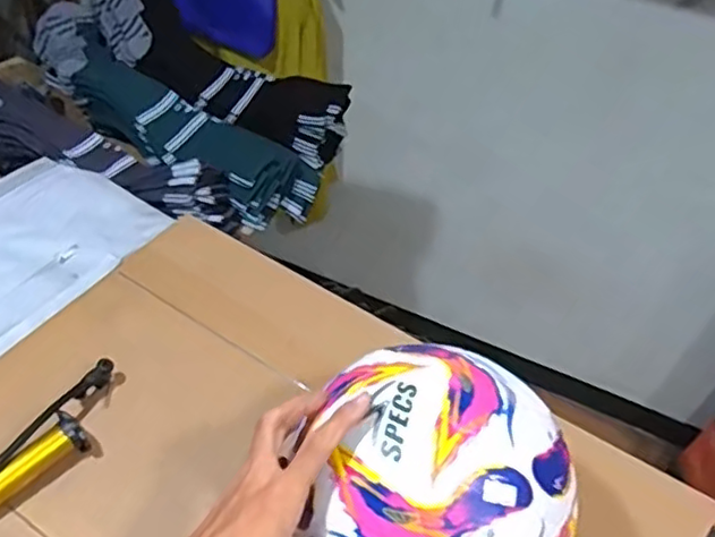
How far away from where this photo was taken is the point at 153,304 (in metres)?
0.78

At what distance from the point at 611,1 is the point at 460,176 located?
0.54 metres

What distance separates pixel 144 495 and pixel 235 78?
0.78 meters

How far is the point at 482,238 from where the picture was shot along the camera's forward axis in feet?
6.03

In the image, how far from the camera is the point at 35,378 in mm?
691

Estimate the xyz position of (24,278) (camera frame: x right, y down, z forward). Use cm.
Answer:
(-39.1, 1.1, 79.8)

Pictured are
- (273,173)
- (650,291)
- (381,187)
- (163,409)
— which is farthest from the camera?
(381,187)

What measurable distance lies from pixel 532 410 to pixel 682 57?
1.23m

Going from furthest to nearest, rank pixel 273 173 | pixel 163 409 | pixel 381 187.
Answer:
pixel 381 187
pixel 273 173
pixel 163 409

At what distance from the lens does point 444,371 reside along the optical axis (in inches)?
19.09

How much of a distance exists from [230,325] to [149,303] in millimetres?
98

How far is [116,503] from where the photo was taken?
0.61m

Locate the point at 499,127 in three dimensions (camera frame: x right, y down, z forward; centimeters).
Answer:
(34.9, -34.9, 173.2)

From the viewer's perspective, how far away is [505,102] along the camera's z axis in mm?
1692

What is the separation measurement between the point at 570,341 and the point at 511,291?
0.19m

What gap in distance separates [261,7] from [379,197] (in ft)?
2.00

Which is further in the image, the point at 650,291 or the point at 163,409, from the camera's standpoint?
the point at 650,291

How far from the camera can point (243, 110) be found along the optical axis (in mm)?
1165

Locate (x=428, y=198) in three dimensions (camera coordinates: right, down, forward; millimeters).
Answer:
(190, -187, 1873)

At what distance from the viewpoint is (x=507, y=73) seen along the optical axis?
65.31 inches

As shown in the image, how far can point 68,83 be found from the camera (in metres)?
1.12
